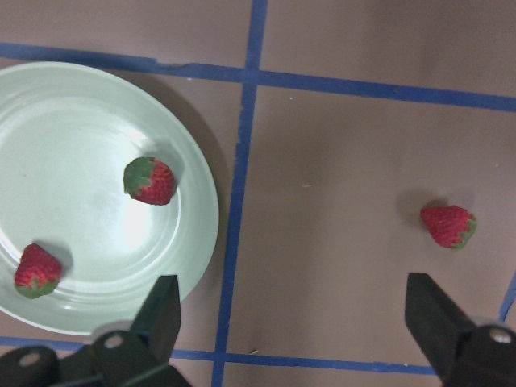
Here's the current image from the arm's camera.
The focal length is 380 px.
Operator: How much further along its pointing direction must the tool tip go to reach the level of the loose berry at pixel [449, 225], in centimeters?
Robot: 11.3 cm along the approach axis.
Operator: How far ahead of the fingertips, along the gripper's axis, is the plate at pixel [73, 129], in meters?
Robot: 0.108 m more.
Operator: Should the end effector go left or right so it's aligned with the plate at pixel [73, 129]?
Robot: Left, no doubt.
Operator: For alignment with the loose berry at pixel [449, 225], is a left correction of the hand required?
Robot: nope
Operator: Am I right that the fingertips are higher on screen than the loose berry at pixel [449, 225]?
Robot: Nope.
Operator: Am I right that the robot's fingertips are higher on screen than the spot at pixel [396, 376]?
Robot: Yep.
